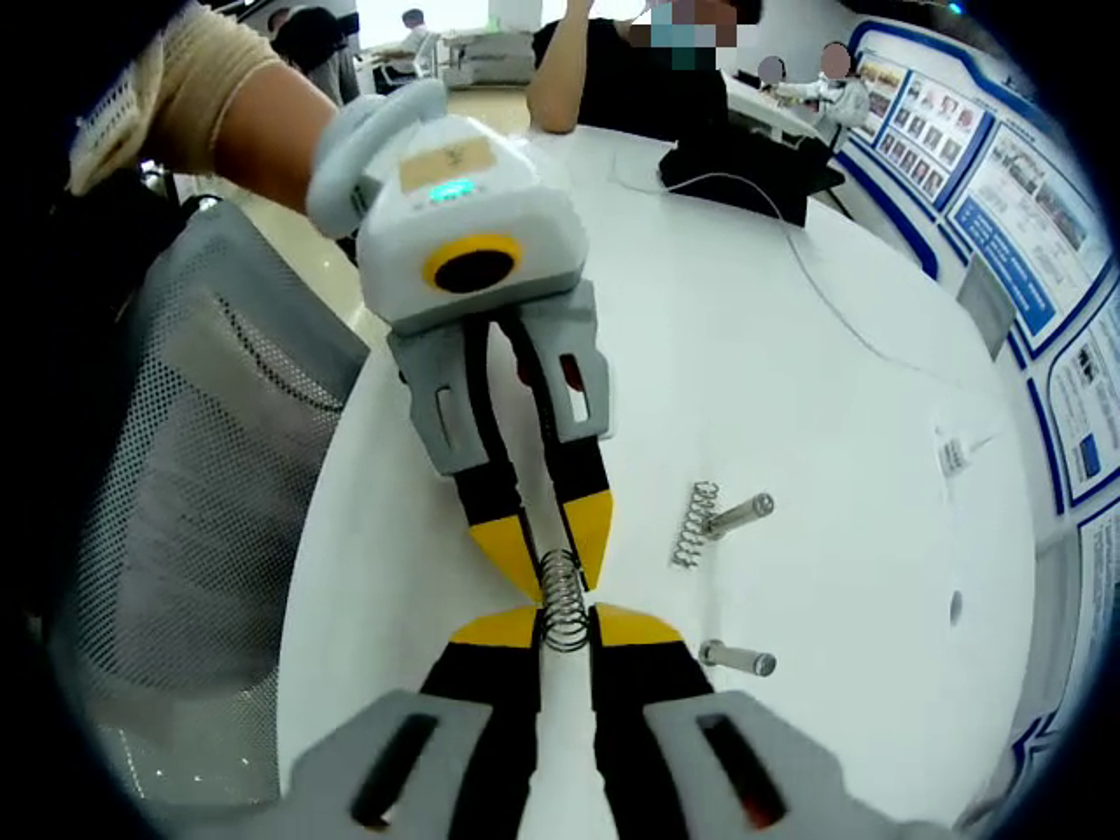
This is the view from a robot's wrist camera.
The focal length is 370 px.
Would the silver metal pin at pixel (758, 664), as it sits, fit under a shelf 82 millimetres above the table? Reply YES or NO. YES
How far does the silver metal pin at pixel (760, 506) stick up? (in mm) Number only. 58
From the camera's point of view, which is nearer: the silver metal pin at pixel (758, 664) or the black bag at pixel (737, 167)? silver metal pin
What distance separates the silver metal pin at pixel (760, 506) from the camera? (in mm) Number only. 156
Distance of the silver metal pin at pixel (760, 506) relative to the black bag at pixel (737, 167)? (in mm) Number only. 435
